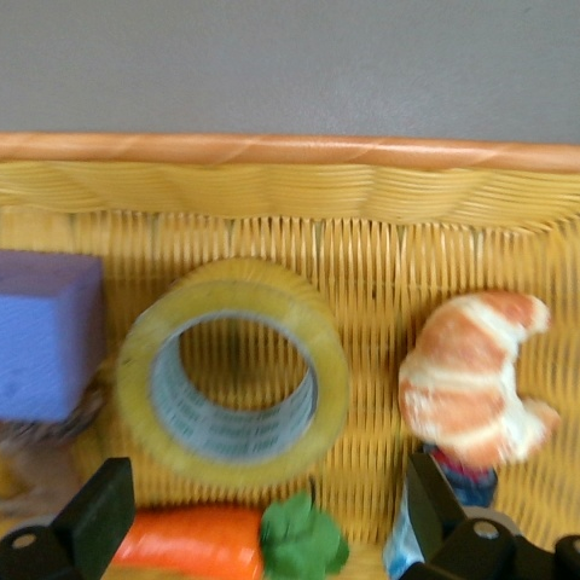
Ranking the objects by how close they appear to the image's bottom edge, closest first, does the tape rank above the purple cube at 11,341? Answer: yes
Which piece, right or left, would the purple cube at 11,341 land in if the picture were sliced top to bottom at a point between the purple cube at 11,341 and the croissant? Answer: left
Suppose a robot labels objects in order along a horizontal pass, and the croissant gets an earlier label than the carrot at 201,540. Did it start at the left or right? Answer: right
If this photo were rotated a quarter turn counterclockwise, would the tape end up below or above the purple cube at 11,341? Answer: above
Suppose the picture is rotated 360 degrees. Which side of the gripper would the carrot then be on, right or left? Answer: left
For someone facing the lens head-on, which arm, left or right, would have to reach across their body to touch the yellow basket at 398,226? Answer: right
